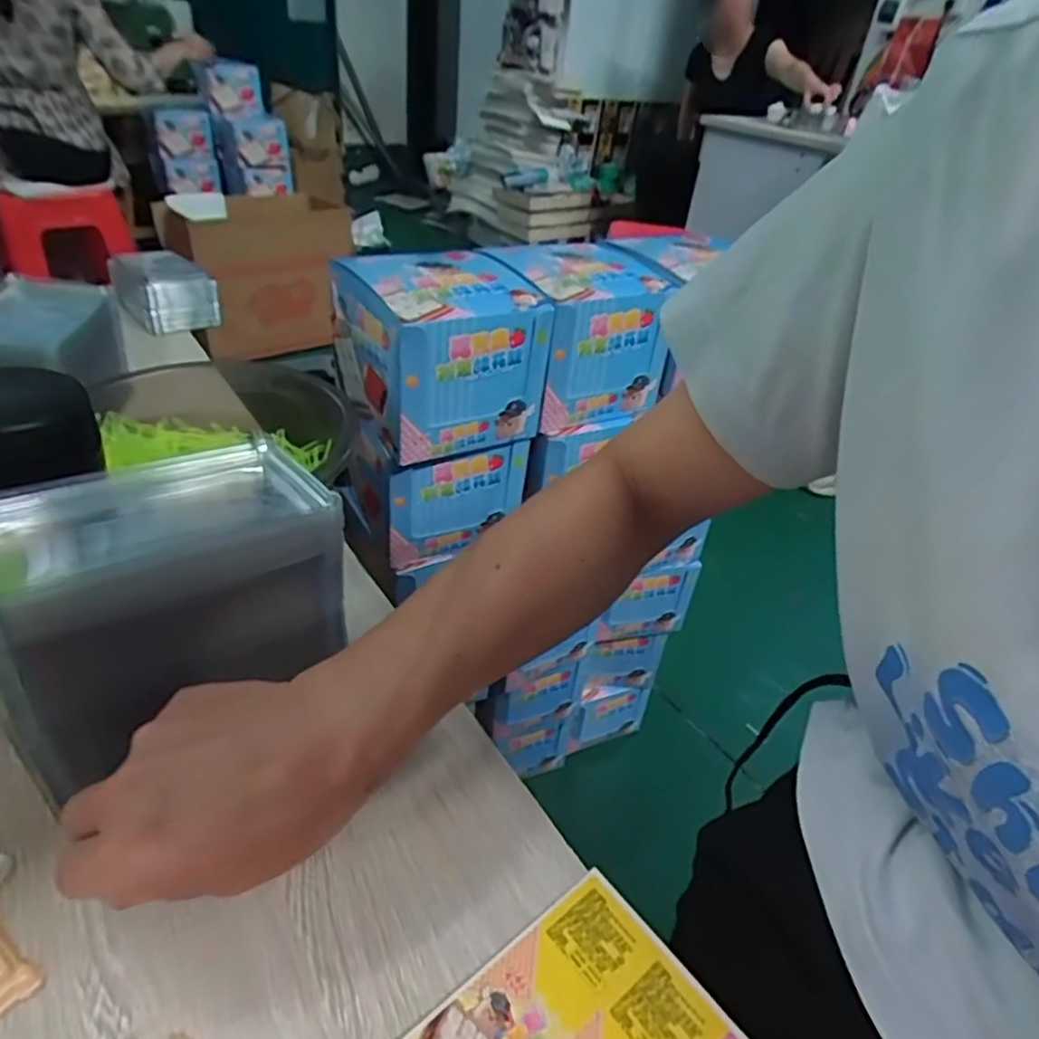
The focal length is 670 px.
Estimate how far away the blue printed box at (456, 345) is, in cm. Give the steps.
Edge pixels: (334, 346), (550, 346)
True size ≈ 20.0 cm
Size in pixels = 550 − 334 = 216 px
Distance = focal length × true size / size in pixels = 670 × 20.0 / 216 = 62.0 cm
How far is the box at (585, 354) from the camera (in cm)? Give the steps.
Edge pixels: (550, 243), (550, 436)
True size ≈ 19.6 cm
Size in pixels = 436 − 243 = 193 px
Distance = focal length × true size / size in pixels = 670 × 19.6 / 193 = 68.0 cm
